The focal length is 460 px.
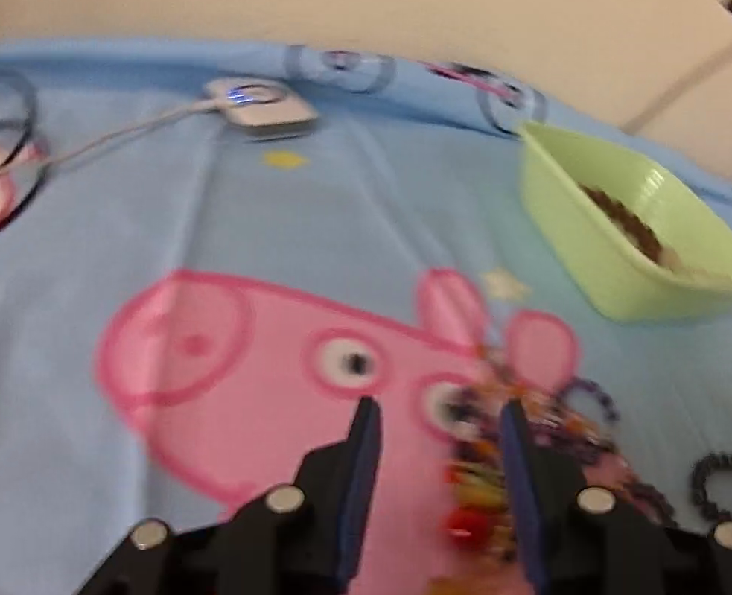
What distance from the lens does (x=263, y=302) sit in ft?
0.649

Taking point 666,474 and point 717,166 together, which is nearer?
point 666,474

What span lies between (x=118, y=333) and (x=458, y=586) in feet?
0.519

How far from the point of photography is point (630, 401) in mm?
202

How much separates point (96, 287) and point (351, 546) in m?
0.167

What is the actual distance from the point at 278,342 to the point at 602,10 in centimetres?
41.6

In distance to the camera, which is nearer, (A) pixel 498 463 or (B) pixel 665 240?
(A) pixel 498 463

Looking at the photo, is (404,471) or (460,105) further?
(460,105)

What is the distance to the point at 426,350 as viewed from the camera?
19.9 centimetres

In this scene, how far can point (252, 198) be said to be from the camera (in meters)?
0.246

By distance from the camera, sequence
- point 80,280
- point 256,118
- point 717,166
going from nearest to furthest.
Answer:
point 80,280 < point 256,118 < point 717,166

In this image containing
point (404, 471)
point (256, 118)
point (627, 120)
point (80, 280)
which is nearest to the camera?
point (404, 471)

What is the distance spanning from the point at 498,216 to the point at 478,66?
7.18 inches

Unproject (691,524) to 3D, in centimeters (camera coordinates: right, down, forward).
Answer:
(14.6, 10.6, 15.3)

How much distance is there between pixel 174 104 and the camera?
0.302 m

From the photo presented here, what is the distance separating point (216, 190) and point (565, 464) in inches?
8.84

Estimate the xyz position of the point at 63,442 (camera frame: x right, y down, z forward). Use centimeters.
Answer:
(-11.0, 4.9, 13.2)

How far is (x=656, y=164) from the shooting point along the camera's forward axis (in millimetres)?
335

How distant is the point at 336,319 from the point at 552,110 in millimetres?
325

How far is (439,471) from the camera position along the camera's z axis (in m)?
0.159

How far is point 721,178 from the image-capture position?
0.487 meters

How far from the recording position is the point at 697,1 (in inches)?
12.29

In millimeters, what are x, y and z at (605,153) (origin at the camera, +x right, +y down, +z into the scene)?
(193, -121, 330)
